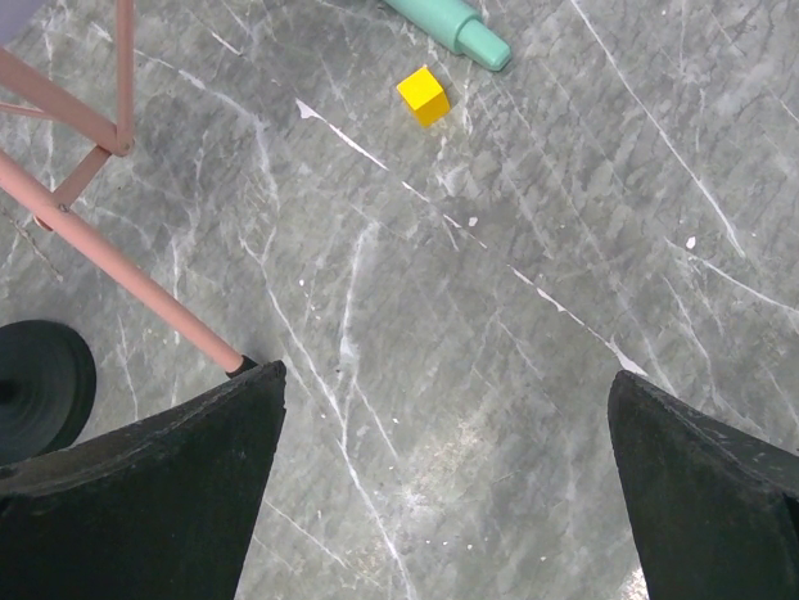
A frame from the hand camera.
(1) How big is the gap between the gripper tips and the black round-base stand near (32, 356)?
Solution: roughly 40 cm
